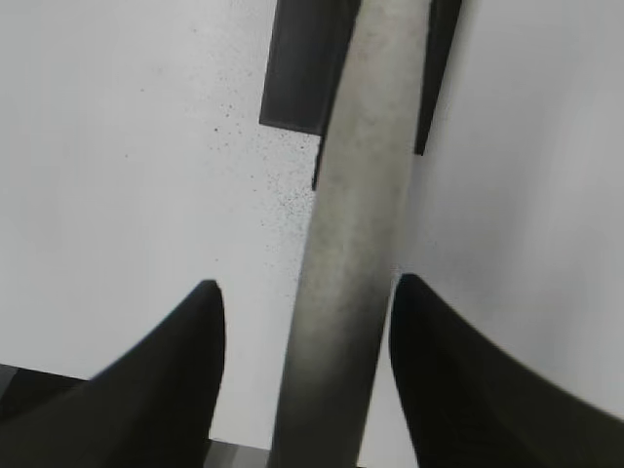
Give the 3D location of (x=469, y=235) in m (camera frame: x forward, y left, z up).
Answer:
(0.236, -0.076, -0.009)

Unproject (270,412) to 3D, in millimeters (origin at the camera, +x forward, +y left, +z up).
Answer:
(271, 24, -111)

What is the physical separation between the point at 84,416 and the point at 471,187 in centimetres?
19.7

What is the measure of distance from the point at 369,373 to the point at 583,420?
0.128 feet

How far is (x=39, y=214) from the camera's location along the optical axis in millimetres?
240

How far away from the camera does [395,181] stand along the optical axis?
89 millimetres

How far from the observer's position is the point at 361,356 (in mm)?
92

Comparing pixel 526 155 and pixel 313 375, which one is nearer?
pixel 313 375

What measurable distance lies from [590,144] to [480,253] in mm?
70

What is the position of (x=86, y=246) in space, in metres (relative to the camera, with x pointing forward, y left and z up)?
(0.244, 0.115, -0.015)

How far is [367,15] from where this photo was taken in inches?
3.46

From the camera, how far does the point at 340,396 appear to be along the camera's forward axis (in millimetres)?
92

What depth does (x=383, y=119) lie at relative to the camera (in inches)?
3.40

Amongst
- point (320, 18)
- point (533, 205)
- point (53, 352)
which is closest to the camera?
point (320, 18)

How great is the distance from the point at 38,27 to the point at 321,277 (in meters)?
0.201

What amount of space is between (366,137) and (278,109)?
13.8 centimetres

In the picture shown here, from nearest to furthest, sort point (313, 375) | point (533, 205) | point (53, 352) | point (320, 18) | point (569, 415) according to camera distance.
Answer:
point (569, 415), point (313, 375), point (320, 18), point (533, 205), point (53, 352)

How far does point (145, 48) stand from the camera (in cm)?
21.6

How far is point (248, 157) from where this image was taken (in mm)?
229

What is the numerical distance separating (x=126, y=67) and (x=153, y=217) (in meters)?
0.071

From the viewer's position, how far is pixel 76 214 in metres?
0.239

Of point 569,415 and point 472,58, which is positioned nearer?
point 569,415

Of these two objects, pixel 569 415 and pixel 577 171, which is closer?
pixel 569 415
